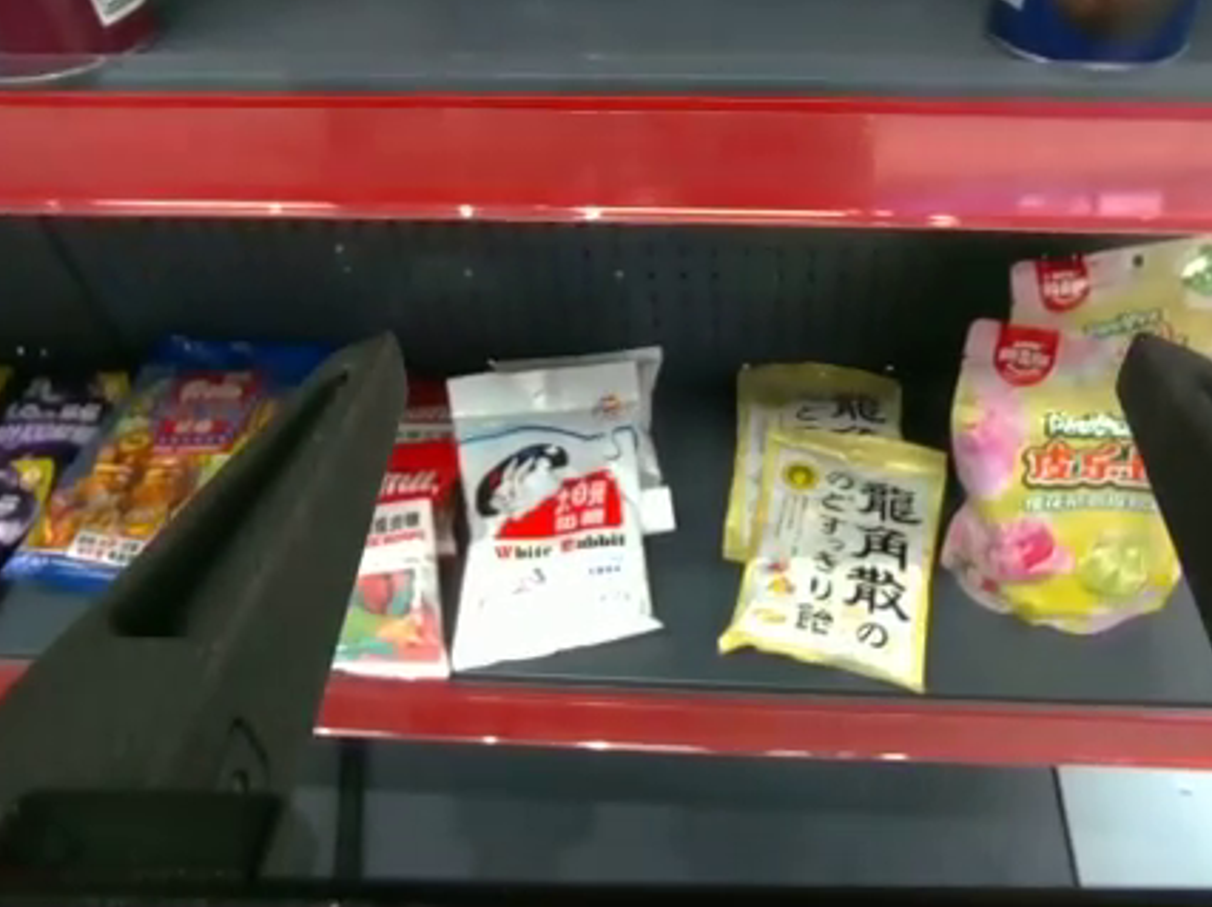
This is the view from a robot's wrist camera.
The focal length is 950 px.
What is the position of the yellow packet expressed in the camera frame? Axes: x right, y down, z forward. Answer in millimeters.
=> (93, 136, 622)
